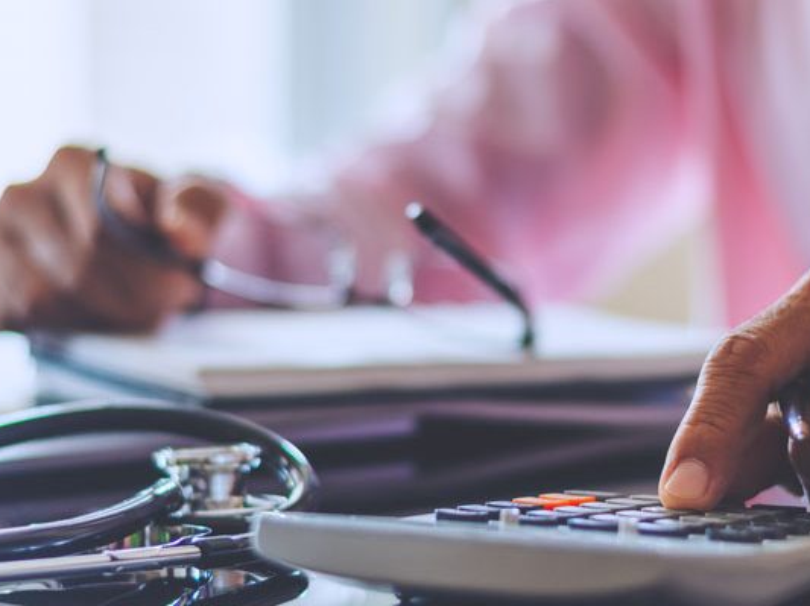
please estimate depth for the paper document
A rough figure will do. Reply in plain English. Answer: I'd say 82 cm.
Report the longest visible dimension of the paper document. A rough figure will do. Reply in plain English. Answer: Roughly 29 cm.
